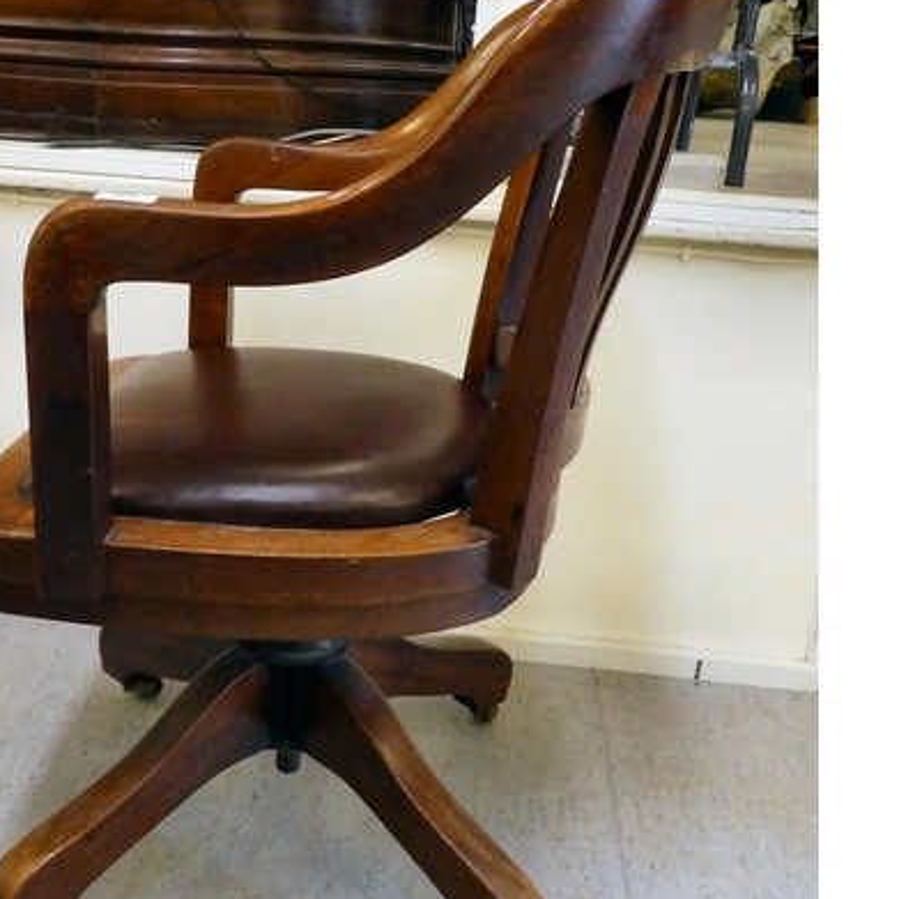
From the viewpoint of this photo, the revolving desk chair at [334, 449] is 140.7 centimeters away.
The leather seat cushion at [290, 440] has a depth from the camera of 141.7 centimeters.
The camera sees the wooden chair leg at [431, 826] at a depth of 153.5 centimeters.
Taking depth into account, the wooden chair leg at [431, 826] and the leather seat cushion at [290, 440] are 40.5 centimeters apart.
